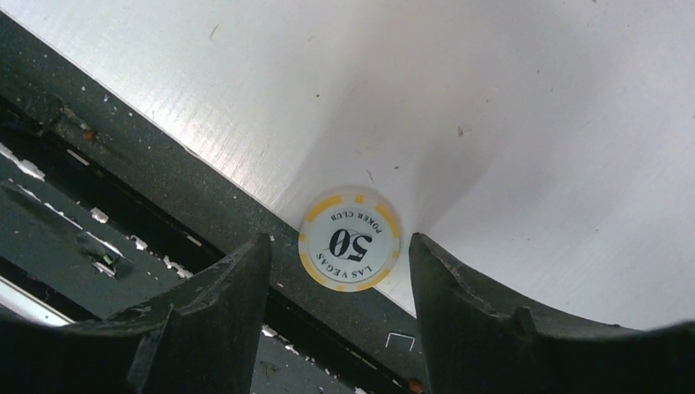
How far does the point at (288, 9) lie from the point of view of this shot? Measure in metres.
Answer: 0.130 m.
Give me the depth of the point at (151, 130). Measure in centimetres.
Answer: 15.7 cm.
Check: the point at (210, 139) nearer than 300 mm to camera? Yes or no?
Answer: Yes.
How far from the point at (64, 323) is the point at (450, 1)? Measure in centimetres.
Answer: 19.7 cm.
